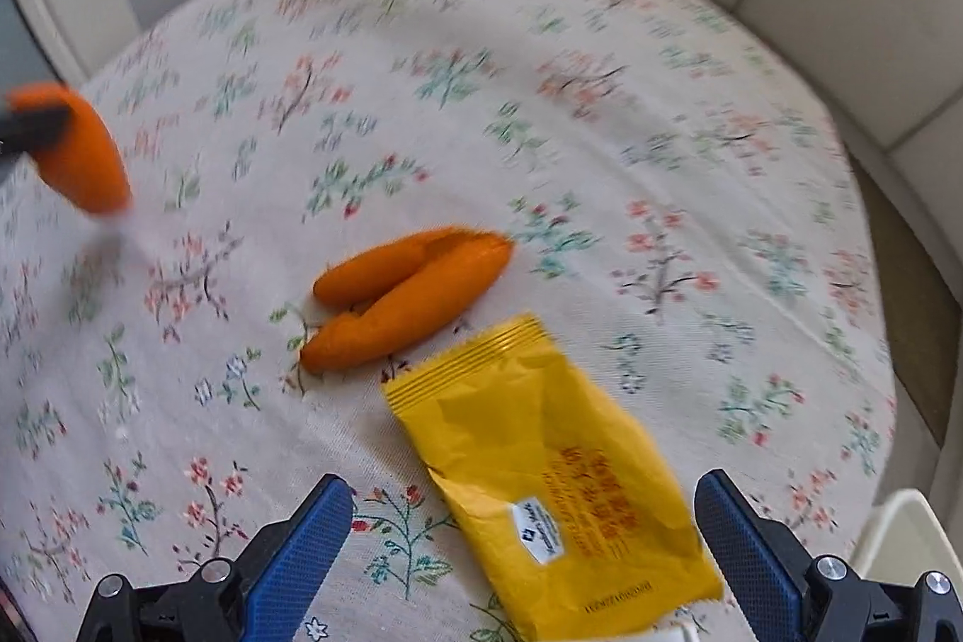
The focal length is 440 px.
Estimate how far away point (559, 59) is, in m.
0.194
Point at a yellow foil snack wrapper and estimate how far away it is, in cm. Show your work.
Pixel: (569, 509)
Edge pixels: (467, 538), (649, 436)
Span in the image = sqrt((649 - 467)^2 + (538 - 436)^2) = 209 px
True span ≈ 7.0 cm
Depth = focal length * true span / span in the image = 440 * 7.0 / 209 = 14.7 cm
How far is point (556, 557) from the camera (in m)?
0.140
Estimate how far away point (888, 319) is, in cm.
55.3
